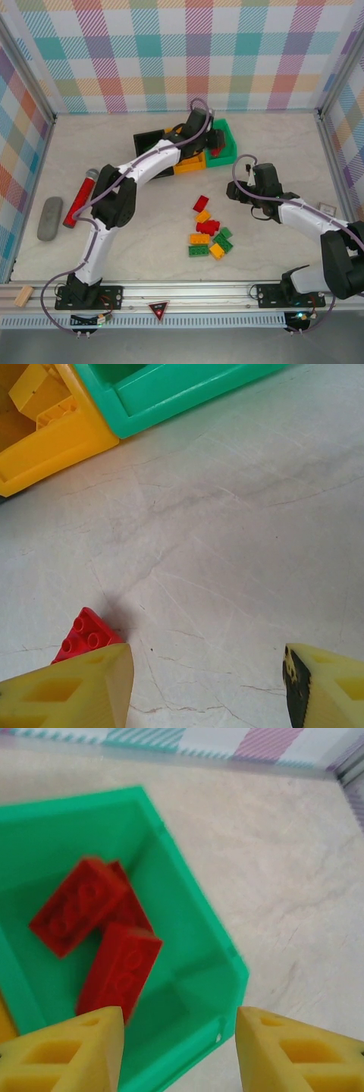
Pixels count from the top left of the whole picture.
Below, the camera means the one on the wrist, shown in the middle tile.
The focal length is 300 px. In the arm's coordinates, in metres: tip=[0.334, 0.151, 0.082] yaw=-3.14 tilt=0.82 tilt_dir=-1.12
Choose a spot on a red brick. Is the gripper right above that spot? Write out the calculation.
Red brick: pixel (85, 637)
Where the gripper would land: (264, 645)
Gap right in the picture ≈ -0.108 m
Gap up in the picture ≈ 0.004 m
Picture right, in the arm's axes = (cos(yaw), sin(yaw)) = (cos(-3.14), sin(-3.14)) = (-1.000, -0.002)
Picture up, in the arm's axes = (-sin(yaw), cos(yaw)) = (0.002, -1.000)
Move = gap right · picture right + gap up · picture up = -0.108 · (-1.000, -0.002) + 0.004 · (0.002, -1.000) = (0.108, -0.004) m
Goal = tip + move = (0.334, 0.151) + (0.108, -0.004) = (0.442, 0.147) m
Distance to move = √(0.108² + (-0.004)²) = 0.108 m
Lined up (within 0.02 m)? 0.108 ≥ 0.02, so no
